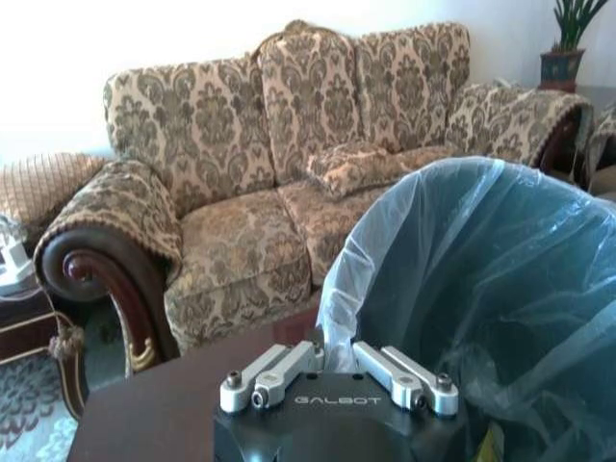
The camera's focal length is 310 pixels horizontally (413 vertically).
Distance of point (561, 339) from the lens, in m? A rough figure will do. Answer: About 0.3 m from the camera.
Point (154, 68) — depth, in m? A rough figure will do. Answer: 1.5 m.
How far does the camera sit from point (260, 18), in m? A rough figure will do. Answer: Depth: 1.8 m.
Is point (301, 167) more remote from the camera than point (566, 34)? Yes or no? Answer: No
